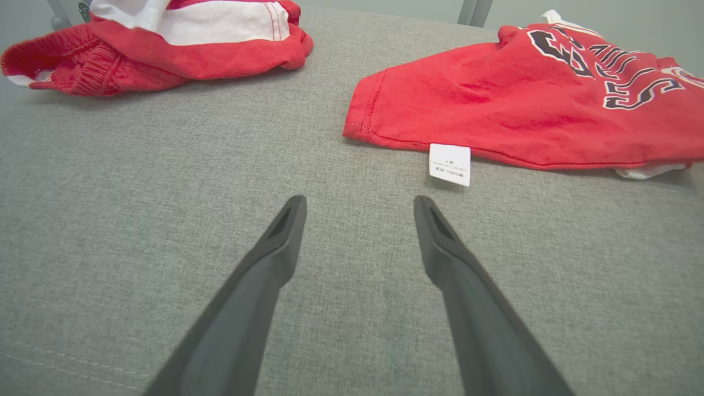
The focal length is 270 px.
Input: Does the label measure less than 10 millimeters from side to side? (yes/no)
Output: no
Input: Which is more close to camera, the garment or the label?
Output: the label
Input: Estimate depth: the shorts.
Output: around 192 millimeters
